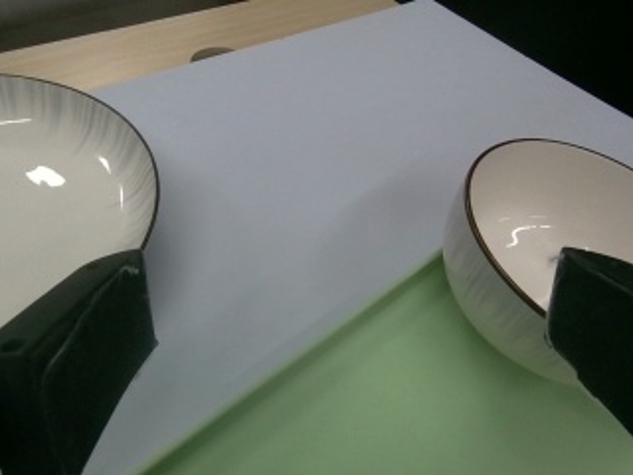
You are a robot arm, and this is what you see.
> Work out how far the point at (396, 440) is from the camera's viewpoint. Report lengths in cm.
About 17.0 centimeters
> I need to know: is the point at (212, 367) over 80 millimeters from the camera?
Yes
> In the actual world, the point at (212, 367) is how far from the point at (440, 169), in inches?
About 7.5 inches
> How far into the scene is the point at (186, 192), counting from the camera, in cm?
About 23.1 centimeters
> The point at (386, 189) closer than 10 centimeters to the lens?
No
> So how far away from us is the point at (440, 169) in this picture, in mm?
About 283 millimeters
